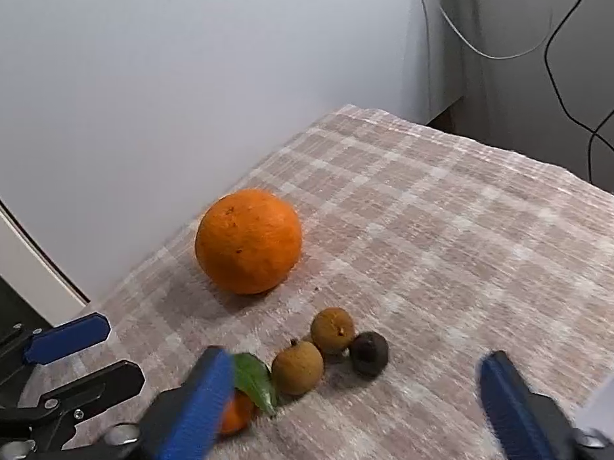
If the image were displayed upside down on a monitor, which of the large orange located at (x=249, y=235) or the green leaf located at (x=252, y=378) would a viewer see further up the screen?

The green leaf

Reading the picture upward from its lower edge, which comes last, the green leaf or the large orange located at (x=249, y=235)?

The large orange

